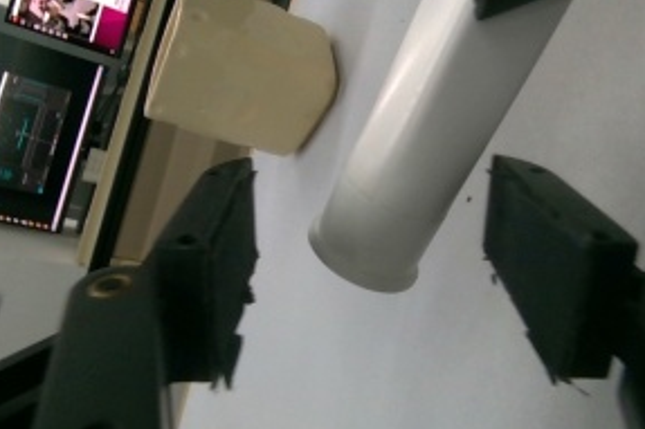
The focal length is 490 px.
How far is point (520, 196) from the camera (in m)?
0.085
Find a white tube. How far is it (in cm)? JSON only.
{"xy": [466, 59], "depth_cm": 8.5}
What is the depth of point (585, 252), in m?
0.067
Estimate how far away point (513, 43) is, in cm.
8.4
